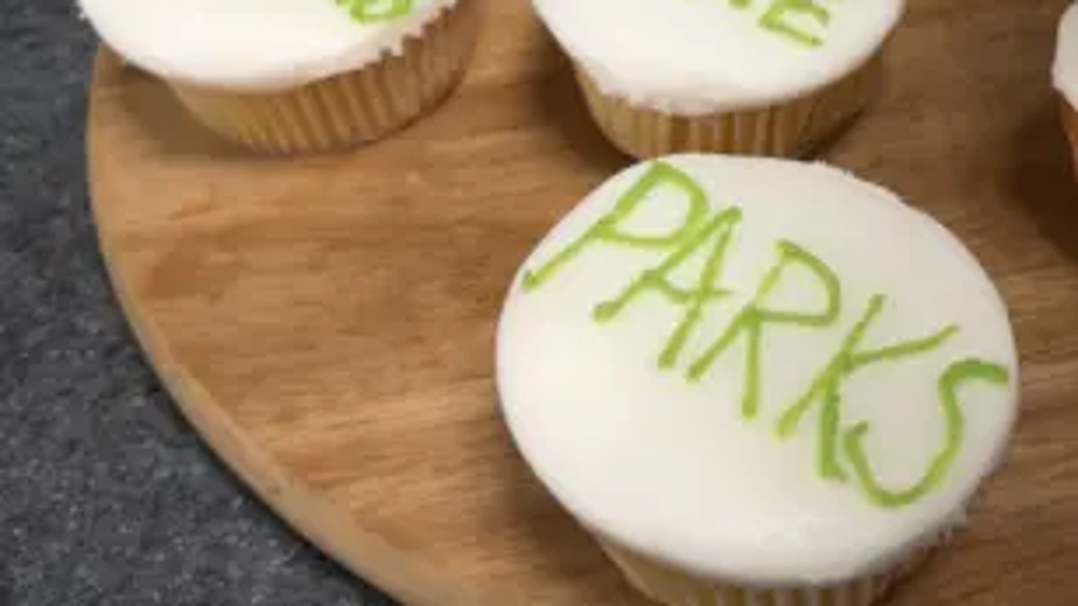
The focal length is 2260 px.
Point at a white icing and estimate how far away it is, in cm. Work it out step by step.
Position in the image: (701, 432)
Opposite edges: (498, 383), (1016, 373)
Span in pixels = sqrt((1016 - 498)^2 + (383 - 373)^2) = 518 px
Physical span ≈ 7.4 cm
Depth = focal length * physical span / span in pixels = 2260 * 7.4 / 518 = 32.3 cm
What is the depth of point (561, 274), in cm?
34.0
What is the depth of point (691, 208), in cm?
34.6
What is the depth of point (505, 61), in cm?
40.5
